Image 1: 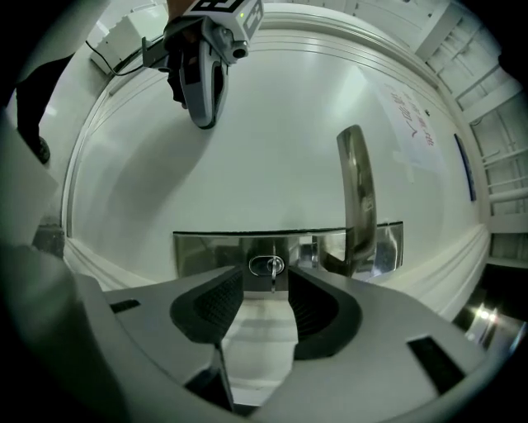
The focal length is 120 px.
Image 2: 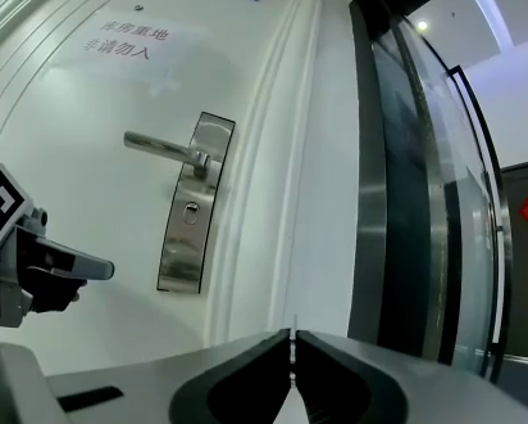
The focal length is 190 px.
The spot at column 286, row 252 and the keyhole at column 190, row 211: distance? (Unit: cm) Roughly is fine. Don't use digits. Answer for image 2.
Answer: Seventeen centimetres.
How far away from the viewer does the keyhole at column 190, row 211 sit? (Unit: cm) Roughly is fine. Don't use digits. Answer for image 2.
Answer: Thirty-two centimetres.
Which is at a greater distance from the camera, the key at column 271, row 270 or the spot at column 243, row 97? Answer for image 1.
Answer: The spot at column 243, row 97.
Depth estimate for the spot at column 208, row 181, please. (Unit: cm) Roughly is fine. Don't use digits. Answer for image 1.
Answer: Fifteen centimetres.
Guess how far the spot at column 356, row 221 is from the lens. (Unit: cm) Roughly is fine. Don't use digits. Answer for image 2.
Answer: Forty-two centimetres.
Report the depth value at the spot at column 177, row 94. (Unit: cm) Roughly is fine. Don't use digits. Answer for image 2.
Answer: Thirty-seven centimetres.
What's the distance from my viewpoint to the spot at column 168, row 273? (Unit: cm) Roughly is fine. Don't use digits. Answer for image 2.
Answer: Twenty-nine centimetres.
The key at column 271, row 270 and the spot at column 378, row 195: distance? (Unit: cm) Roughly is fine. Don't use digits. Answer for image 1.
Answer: Eighteen centimetres.
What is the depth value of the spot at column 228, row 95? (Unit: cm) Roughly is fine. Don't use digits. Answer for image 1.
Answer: Sixteen centimetres.
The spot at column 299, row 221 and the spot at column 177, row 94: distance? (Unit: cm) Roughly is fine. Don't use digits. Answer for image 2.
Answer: Thirty-six centimetres.
